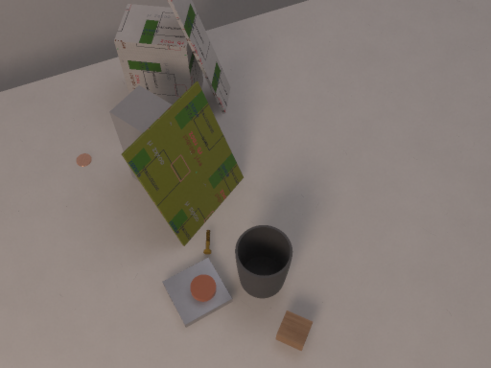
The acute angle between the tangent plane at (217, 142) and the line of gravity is 24 deg.
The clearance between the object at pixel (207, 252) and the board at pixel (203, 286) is 0.9 cm.
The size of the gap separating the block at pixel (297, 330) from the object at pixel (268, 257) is 3.0 cm.
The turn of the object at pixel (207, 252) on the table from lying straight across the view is 90 deg.
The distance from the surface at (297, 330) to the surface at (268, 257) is 11.7 cm.
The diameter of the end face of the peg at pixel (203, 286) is 3.5 cm.
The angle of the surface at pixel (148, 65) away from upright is 0 deg.
